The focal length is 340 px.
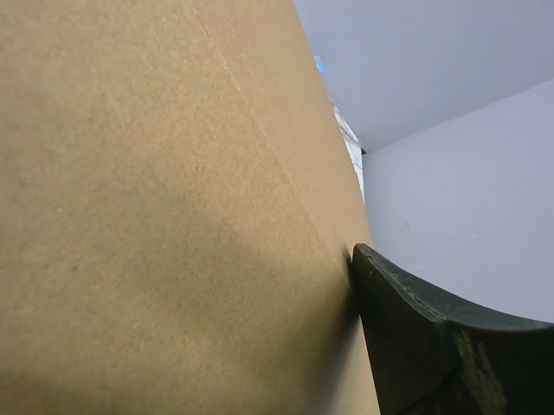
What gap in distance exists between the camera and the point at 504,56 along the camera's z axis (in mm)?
667

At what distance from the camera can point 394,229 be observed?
73.9cm

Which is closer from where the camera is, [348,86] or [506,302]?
[506,302]

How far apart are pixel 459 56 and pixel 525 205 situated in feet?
1.057

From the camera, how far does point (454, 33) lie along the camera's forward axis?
2.120ft

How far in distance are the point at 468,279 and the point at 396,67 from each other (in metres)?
0.453

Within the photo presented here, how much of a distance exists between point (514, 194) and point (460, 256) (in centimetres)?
15.2

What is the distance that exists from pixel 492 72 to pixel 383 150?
29.0 centimetres

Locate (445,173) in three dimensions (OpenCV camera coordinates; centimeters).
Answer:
(36.2, -7.8, 73.6)

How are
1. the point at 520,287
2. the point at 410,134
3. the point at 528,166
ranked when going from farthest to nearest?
the point at 410,134, the point at 528,166, the point at 520,287

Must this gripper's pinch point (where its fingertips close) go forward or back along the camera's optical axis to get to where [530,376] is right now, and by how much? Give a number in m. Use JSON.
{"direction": "back", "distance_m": 0.119}

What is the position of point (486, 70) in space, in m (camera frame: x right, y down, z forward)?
(0.428, -0.288, 0.696)

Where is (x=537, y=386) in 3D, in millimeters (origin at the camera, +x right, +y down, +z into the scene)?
(23, 15, 29)

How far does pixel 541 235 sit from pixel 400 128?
1.331 ft

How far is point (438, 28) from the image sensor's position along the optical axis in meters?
0.643

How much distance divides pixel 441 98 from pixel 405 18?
0.212 m

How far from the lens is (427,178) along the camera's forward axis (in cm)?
75.9

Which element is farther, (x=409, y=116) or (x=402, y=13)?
(x=409, y=116)

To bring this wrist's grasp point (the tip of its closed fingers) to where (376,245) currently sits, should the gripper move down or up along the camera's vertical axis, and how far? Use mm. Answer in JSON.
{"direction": "down", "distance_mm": 59}

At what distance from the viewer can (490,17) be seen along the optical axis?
2.017 feet

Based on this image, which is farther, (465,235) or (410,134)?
(410,134)

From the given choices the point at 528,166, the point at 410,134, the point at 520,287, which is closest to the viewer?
the point at 520,287

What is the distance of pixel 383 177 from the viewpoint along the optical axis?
843 mm

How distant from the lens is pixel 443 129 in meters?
0.805

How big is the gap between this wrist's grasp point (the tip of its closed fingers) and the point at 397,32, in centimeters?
67.3

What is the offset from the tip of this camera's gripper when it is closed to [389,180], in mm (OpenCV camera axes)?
(275, -90, 677)

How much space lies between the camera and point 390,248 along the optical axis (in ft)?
2.358
